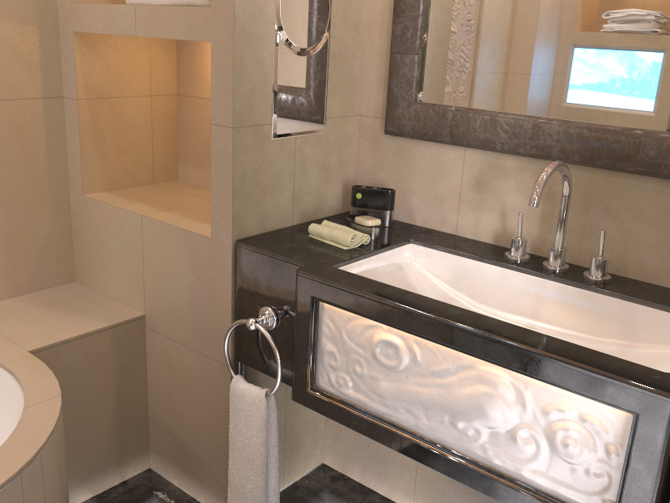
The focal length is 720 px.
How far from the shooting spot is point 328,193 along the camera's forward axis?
6.77 ft

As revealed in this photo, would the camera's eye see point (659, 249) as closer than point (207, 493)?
Yes

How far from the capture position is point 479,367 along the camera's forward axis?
4.55 feet

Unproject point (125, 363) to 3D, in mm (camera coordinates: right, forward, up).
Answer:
(-622, 2114, -332)

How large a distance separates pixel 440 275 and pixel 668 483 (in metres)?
0.78

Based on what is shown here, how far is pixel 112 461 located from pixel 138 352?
1.13ft

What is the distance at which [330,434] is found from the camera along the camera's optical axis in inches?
91.5

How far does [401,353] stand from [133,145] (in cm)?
127

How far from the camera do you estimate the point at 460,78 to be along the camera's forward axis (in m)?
1.84

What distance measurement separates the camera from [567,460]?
51.2 inches

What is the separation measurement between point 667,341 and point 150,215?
1.36 meters

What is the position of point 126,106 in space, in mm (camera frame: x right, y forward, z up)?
(-663, 2269, 461)

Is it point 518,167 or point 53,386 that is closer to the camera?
point 53,386

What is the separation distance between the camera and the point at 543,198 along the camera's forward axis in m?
1.79

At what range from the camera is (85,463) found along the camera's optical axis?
2.08m

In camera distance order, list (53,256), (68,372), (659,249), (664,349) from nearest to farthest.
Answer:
(664,349) < (659,249) < (68,372) < (53,256)

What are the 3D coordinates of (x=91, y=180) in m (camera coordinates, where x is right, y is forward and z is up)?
(-0.76, 2.23, 0.22)

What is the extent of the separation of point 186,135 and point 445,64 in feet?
3.18

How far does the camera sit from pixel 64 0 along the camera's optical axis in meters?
2.07

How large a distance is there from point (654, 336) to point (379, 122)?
928 millimetres

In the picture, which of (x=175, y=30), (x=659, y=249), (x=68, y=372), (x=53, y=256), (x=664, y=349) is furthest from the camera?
(x=53, y=256)

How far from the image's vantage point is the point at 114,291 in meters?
2.21

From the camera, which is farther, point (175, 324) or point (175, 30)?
point (175, 324)
